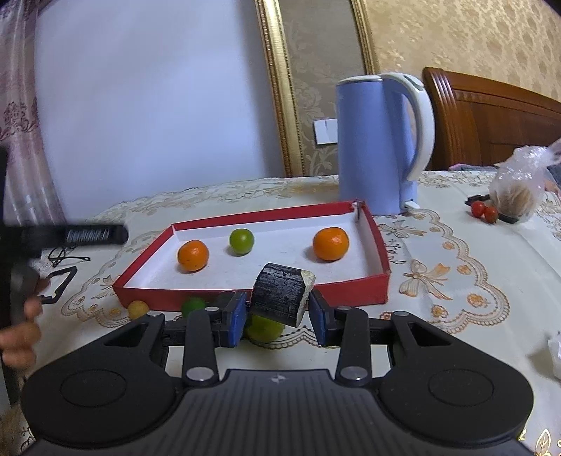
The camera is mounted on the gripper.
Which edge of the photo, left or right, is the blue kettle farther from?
left
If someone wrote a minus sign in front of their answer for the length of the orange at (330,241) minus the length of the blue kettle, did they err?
no
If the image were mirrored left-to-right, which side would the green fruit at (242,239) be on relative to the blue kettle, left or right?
right
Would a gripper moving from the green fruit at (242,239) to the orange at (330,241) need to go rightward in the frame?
yes
